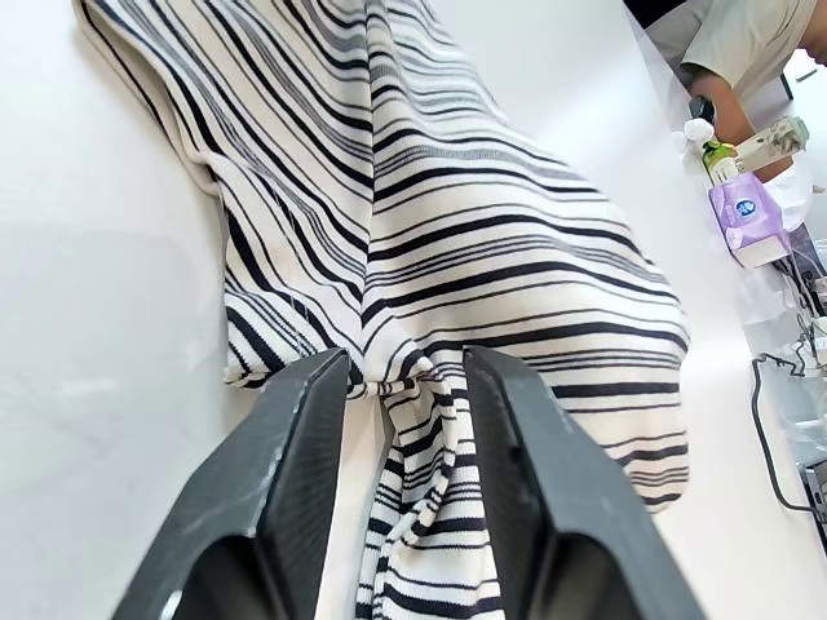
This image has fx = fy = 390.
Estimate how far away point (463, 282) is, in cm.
13.9
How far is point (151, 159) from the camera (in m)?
0.120
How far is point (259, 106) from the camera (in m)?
0.150
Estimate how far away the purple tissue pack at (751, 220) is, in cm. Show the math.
True span ≈ 14.3 cm
Edge pixels: (734, 178), (767, 261)
Span in the image = √((767 - 734)² + (261 - 178)²) = 89 px
Depth = focal length · true span / span in the image = 390 · 14.3 / 89 = 62.7 cm
